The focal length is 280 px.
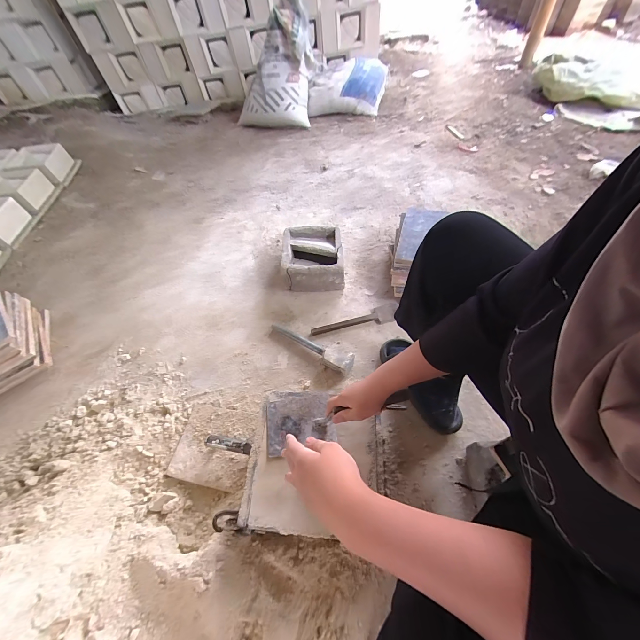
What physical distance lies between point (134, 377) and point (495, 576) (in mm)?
862

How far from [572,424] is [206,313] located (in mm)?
860

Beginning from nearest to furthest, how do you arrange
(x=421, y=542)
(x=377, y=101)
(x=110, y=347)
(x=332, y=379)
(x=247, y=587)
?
(x=421, y=542) < (x=247, y=587) < (x=332, y=379) < (x=110, y=347) < (x=377, y=101)

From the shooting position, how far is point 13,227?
3.629 feet

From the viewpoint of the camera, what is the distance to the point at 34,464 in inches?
25.25

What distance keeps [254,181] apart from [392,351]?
102.8cm

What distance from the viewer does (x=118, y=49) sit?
1397mm

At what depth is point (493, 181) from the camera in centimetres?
120.6

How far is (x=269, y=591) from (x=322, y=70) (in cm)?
251.8

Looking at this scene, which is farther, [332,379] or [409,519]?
[332,379]

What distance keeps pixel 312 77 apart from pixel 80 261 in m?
1.648

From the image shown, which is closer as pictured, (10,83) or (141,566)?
(141,566)

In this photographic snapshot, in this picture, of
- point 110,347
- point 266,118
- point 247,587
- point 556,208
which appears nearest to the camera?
point 247,587

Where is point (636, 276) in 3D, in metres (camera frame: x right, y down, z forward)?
(0.197, -0.027, 0.173)

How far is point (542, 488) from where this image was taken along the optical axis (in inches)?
8.52

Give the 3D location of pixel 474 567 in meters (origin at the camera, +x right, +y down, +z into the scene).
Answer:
(0.121, 0.194, 0.217)

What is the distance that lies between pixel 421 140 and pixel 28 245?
1.916m

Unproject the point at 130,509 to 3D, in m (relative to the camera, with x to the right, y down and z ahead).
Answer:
(-0.398, 0.397, 0.582)

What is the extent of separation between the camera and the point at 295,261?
37.23 inches

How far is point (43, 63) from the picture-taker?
1.471 meters

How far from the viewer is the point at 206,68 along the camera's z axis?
1.492 metres

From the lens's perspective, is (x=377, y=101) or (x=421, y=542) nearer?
(x=421, y=542)

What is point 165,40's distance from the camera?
1384mm
